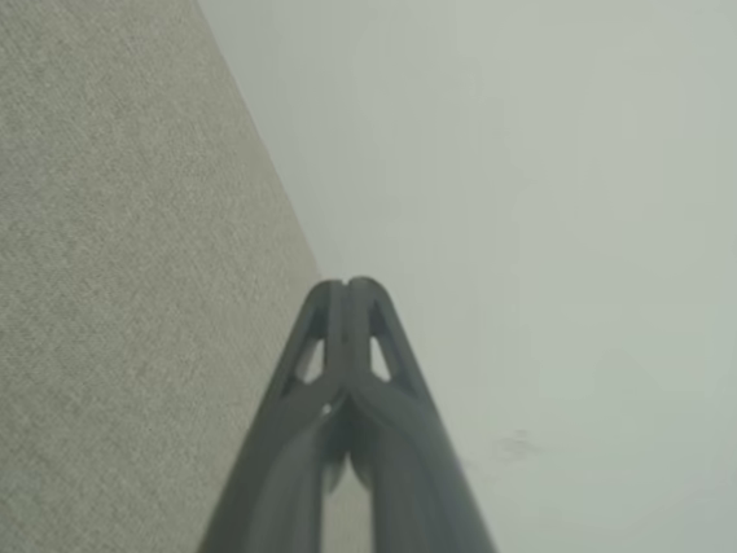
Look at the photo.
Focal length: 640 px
The point at (460, 374) sits 86.9 cm from the camera.
Of the point at (365, 131) and the point at (402, 276), the one farther from the camera is the point at (402, 276).
The z-distance from the camera to the point at (260, 219) is 35.5 cm.
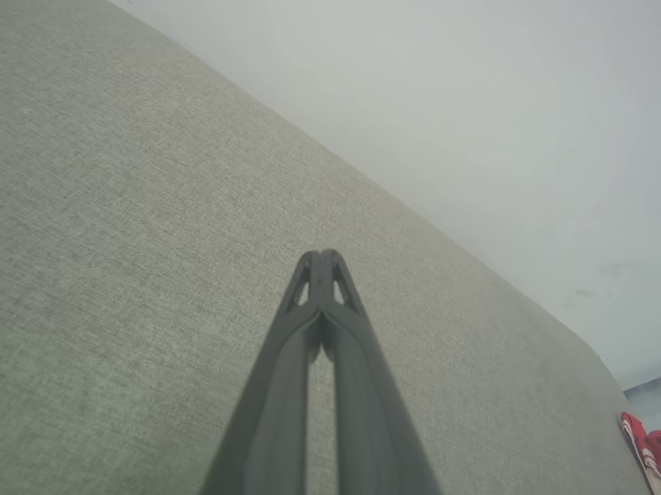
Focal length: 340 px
The point at (98, 86) sits 25.4 cm from the camera.
Of the point at (54, 106) and the point at (518, 452), the one farther from the camera is the point at (518, 452).
The z-distance from the camera to the point at (591, 240) is 73.0 cm.
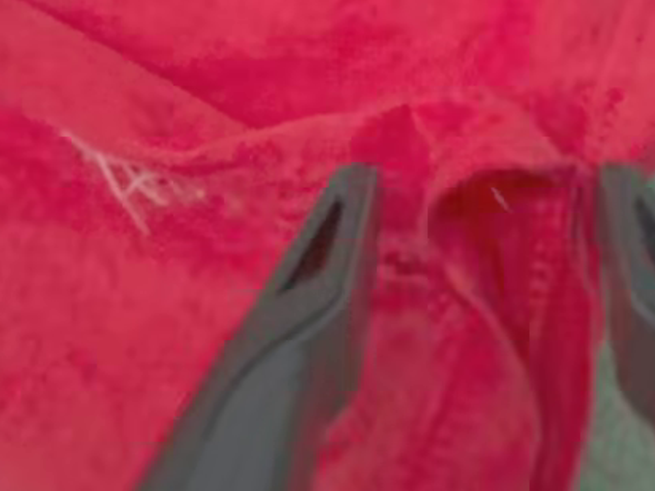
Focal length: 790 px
The point at (234, 401) sits 7.9 cm from the camera.
The z-distance from the camera to the point at (437, 64) is 13.6 cm.
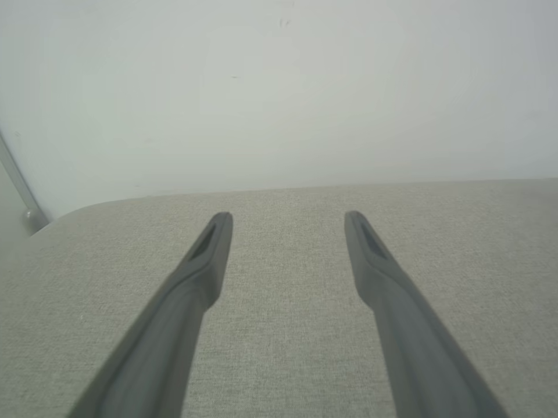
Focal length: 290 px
The point at (360, 68) sits 55.4 cm from the camera.
The z-distance from the camera to the point at (18, 264) is 36.9 cm.
